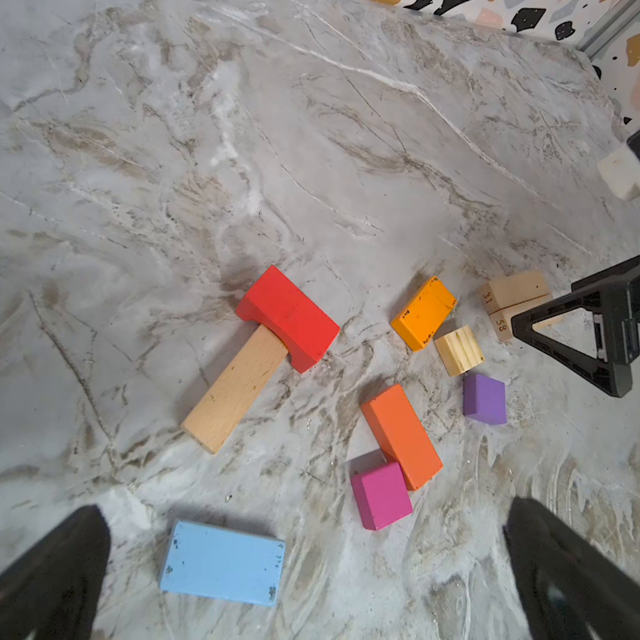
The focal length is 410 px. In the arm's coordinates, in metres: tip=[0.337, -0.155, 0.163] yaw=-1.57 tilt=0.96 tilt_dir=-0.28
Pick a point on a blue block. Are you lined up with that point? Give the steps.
Blue block: pixel (223, 563)
Going straight down, the gripper lands at: (201, 515)
Error right in the picture ≈ 0.011 m
Error up in the picture ≈ -0.020 m
Picture right, in the arm's axes = (cos(yaw), sin(yaw)) = (cos(-1.57), sin(-1.57)) = (0.001, -1.000)
Picture up, in the arm's axes = (-sin(yaw), cos(yaw)) = (1.000, 0.001)
Move = error right * picture right + error up * picture up = 0.011 * (0.001, -1.000) + (-0.020) * (1.000, 0.001) = (-0.020, -0.011) m
Target = tip + move = (0.337, -0.155) + (-0.020, -0.011) = (0.317, -0.166) m
Length of the move = sqrt((-0.020)^2 + (-0.011)^2) = 0.023 m
Lined up (within 0.02 m)? 0.023 >= 0.02, so no
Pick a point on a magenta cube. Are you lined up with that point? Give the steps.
Magenta cube: pixel (379, 486)
Going straight down, the gripper lands at: (201, 515)
Error right in the picture ≈ 0.106 m
Error up in the picture ≈ 0.015 m
Picture right, in the arm's axes = (cos(yaw), sin(yaw)) = (cos(-1.57), sin(-1.57)) = (0.001, -1.000)
Picture up, in the arm's axes = (-sin(yaw), cos(yaw)) = (1.000, 0.001)
Move = error right * picture right + error up * picture up = 0.106 * (0.001, -1.000) + 0.015 * (1.000, 0.001) = (0.015, -0.106) m
Target = tip + move = (0.337, -0.155) + (0.015, -0.106) = (0.352, -0.261) m
Length of the move = sqrt(0.015^2 + (-0.106)^2) = 0.107 m
Lined up (within 0.02 m)? 0.107 >= 0.02, so no
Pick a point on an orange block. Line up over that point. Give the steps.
Orange block: pixel (398, 431)
Going straight down, the gripper lands at: (201, 515)
Error right in the picture ≈ 0.124 m
Error up in the picture ≈ 0.046 m
Picture right, in the arm's axes = (cos(yaw), sin(yaw)) = (cos(-1.57), sin(-1.57)) = (0.001, -1.000)
Picture up, in the arm's axes = (-sin(yaw), cos(yaw)) = (1.000, 0.001)
Move = error right * picture right + error up * picture up = 0.124 * (0.001, -1.000) + 0.046 * (1.000, 0.001) = (0.046, -0.124) m
Target = tip + move = (0.337, -0.155) + (0.046, -0.124) = (0.383, -0.279) m
Length of the move = sqrt(0.046^2 + (-0.124)^2) = 0.132 m
Lined up before moving (within 0.02 m)? 0.132 >= 0.02, so no
